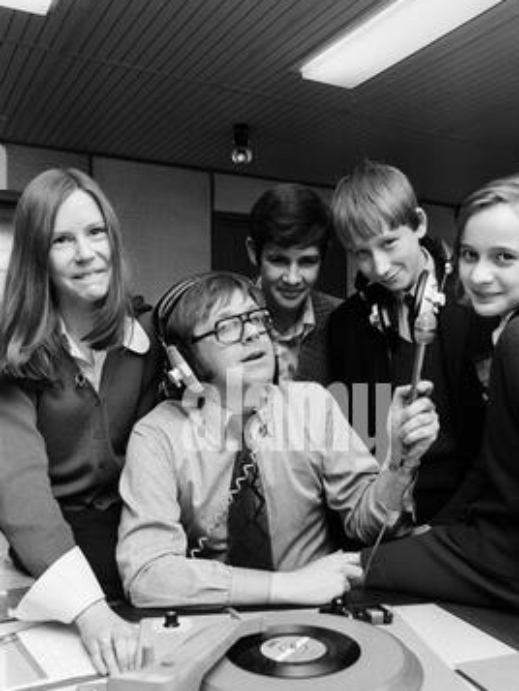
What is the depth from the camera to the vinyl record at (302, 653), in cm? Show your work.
Edge pixels: (227, 653), (360, 653)
True size across the line of sight ~ 13.4 cm
Size in the image = 360 - 227 = 133 px
Focal length ~ 750 px
Distance from the camera = focal length * true size / size in the image = 750 * 13.4 / 133 = 75.6 cm
